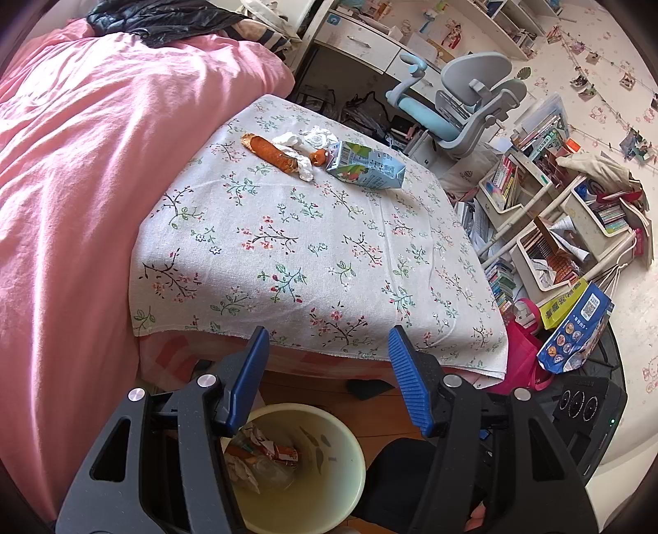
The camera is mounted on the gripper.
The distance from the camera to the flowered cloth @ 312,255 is 24.4 cm.
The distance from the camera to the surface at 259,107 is 40.0 cm.
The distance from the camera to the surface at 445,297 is 30.8 cm.
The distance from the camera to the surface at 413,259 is 32.8 cm.
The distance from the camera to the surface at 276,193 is 27.7 cm.
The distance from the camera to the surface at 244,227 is 22.5 cm.
